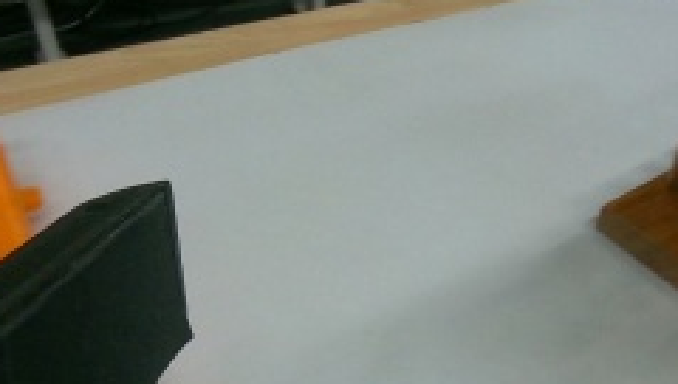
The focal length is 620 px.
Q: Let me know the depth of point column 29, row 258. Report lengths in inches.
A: ~3 in.
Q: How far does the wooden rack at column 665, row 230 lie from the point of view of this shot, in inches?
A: ~11 in.
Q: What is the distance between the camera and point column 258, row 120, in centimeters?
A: ~37 cm.
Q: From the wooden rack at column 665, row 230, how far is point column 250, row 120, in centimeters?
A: ~24 cm.
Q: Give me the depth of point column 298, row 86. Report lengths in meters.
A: ~0.41 m.
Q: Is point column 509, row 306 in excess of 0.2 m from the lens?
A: Yep.
